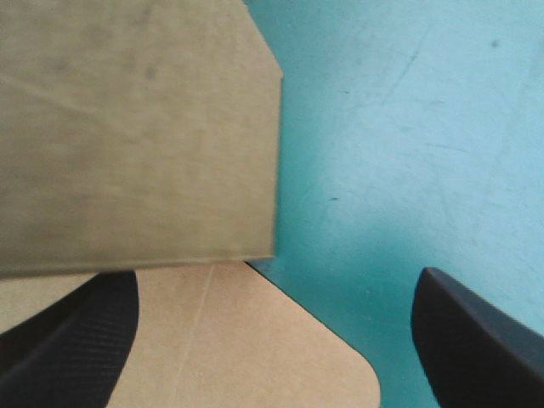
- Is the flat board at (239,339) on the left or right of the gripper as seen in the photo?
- The flat board at (239,339)? left.
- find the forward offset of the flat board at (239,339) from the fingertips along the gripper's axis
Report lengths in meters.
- 0.070 meters along the approach axis.
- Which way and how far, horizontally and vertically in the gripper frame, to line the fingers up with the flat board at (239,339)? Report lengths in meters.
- Go 0.018 meters left and 0.077 meters down.
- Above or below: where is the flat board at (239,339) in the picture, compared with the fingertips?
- In the picture, the flat board at (239,339) is below the fingertips.
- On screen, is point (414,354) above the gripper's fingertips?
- No.
